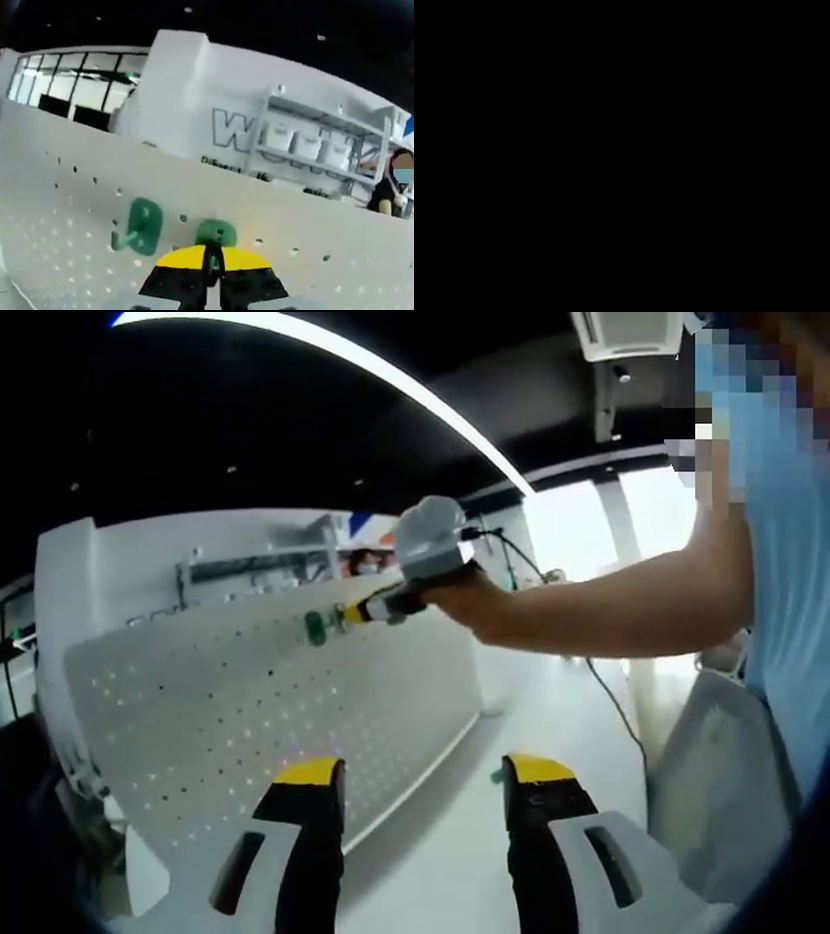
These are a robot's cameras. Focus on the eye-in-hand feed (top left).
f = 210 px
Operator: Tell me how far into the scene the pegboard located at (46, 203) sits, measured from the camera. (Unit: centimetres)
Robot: 15.3 cm, roughly.
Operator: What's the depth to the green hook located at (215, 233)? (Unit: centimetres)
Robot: That's 12.1 cm.
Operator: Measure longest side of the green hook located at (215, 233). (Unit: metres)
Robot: around 0.024 m
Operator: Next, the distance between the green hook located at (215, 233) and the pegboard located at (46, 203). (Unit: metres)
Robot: It comes to 0.176 m.
